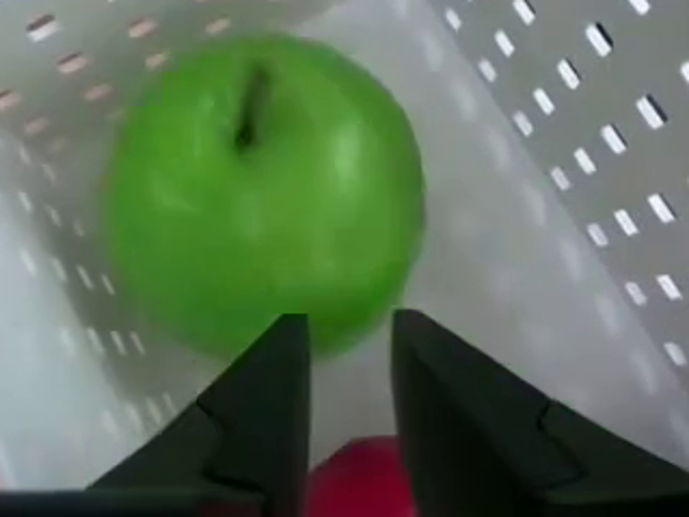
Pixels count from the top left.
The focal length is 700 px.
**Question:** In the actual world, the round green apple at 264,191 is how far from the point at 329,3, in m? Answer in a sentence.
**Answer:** Between the round green apple at 264,191 and the point at 329,3, the distance is 0.105 metres.

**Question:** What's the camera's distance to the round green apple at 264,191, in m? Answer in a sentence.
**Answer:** The round green apple at 264,191 sits 0.140 metres from the camera.

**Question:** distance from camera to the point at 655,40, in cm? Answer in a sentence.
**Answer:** From the viewpoint of this photo, the point at 655,40 is 14.3 centimetres away.

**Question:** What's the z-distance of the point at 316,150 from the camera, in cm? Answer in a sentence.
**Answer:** The distance between the lens and the point at 316,150 is 14.3 centimetres.

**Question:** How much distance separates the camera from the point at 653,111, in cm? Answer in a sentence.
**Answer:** In camera coordinates, the point at 653,111 has a depth of 15.9 centimetres.

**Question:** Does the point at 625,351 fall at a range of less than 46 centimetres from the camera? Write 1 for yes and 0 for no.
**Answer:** 1

